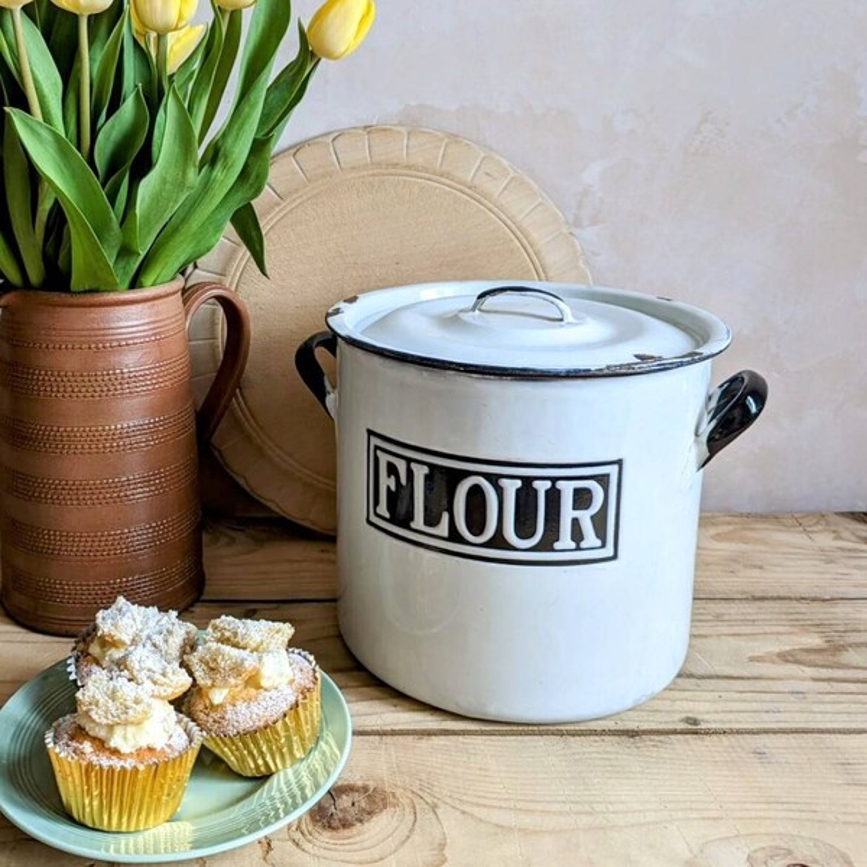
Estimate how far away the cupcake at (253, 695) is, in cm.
57.7
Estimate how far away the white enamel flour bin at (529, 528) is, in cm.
62.7
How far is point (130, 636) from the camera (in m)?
0.606
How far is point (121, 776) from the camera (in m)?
0.533
